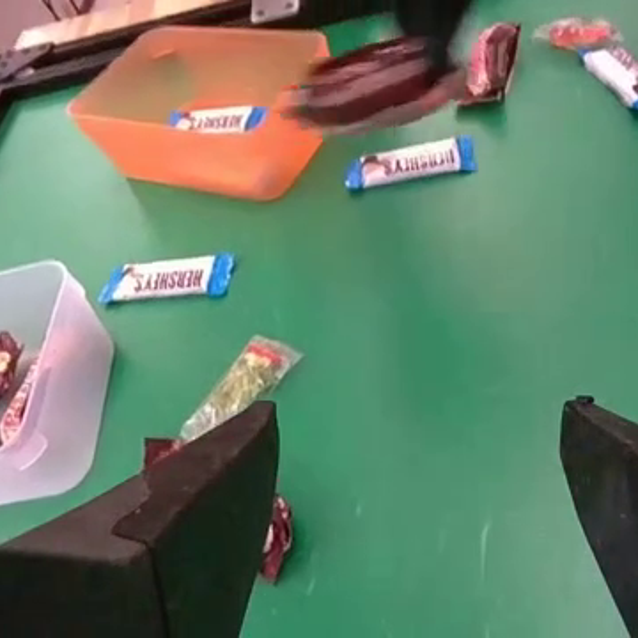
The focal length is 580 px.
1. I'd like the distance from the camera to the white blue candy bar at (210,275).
Roughly 15.3in from the viewpoint.
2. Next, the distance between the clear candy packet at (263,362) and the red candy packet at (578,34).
Roughly 14.5in.
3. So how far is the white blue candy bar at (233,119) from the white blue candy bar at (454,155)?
Close to 7.8in.
